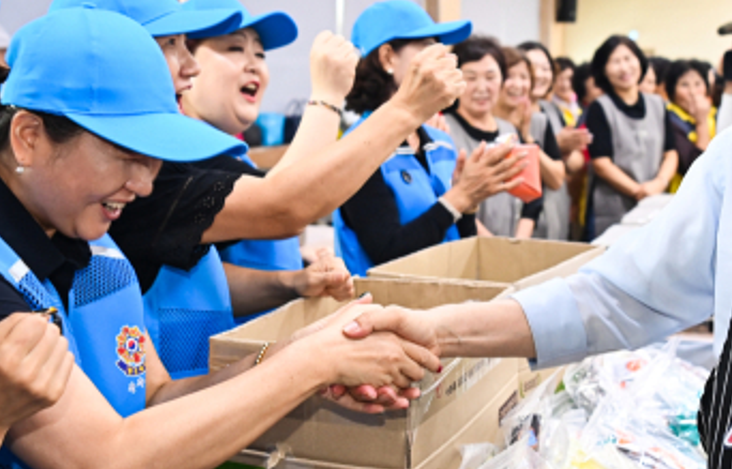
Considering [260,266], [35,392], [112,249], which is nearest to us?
[35,392]

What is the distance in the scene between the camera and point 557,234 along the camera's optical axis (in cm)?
430

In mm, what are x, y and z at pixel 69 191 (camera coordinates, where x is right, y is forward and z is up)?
(-382, 1214, 57)

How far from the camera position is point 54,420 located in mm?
1079

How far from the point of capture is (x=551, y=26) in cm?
1242

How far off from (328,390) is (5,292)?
0.40 m

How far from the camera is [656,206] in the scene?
3.75 meters

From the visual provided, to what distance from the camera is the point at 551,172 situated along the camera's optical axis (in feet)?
12.9

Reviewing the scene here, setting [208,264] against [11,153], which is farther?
[208,264]

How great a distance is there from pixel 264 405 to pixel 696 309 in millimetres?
635

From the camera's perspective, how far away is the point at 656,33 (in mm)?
14266

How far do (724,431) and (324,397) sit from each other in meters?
0.51

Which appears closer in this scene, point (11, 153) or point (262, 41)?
point (11, 153)

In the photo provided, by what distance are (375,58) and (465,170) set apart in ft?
1.46

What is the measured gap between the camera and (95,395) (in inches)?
44.2

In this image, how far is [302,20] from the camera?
6848mm

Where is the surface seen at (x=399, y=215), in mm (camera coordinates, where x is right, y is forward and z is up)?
(90, 2303, 51)

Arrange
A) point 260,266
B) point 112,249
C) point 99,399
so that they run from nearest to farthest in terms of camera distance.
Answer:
1. point 99,399
2. point 112,249
3. point 260,266

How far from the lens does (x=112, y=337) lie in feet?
4.32

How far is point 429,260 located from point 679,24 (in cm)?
1358

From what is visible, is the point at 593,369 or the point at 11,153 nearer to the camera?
the point at 11,153

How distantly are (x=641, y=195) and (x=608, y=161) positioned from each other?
0.79ft

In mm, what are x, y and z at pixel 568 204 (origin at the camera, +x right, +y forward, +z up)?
(1049, 4452, 155)
